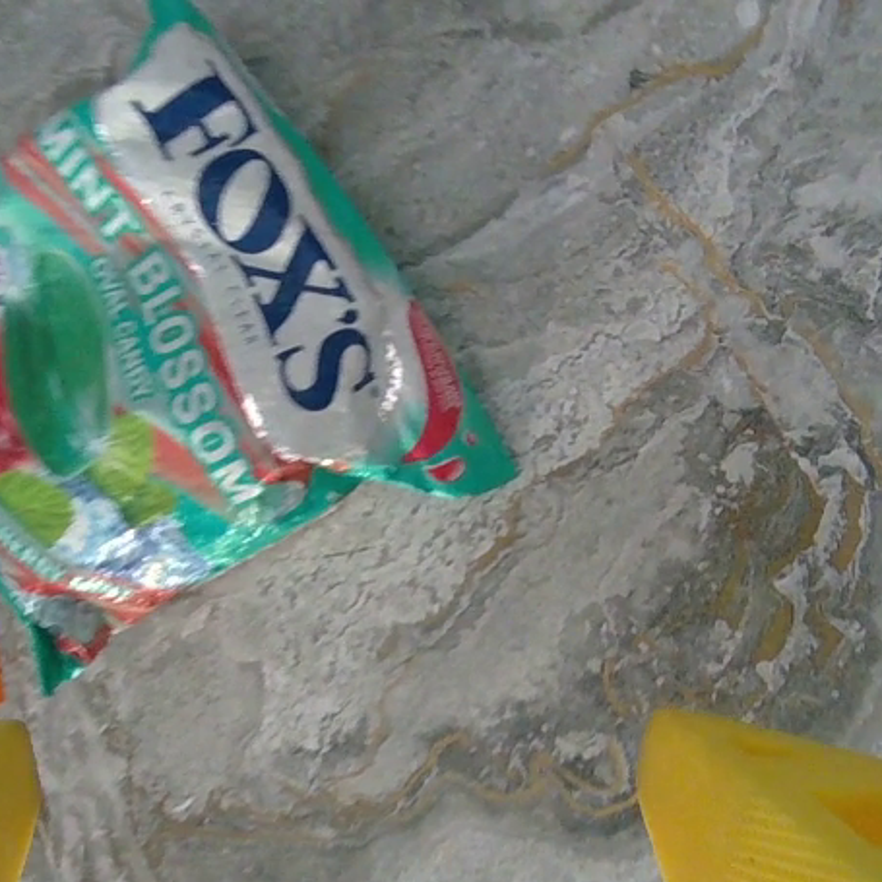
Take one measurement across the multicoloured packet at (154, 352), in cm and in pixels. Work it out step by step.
Actual size ≈ 10.3 cm
Edges: (29, 136), (266, 546)
Size in pixels = sqrt((266 - 29)^2 + (546 - 136)^2) = 474 px
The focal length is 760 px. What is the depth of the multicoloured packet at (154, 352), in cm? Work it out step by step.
Depth = focal length * actual size / size in pixels = 760 * 10.3 / 474 = 16.5 cm
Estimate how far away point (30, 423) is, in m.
0.17
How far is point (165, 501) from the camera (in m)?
0.17
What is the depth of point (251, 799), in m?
0.21
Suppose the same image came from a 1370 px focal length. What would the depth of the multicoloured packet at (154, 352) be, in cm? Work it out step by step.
Depth = focal length * actual size / size in pixels = 1370 * 10.3 / 474 = 29.8 cm
